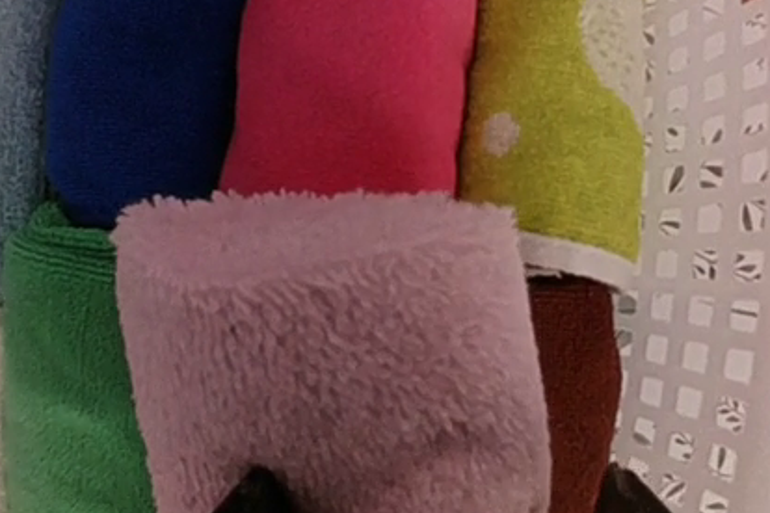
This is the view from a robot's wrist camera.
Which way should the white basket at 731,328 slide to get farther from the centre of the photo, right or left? Right.
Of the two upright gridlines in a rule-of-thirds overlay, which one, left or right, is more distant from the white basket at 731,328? Left.
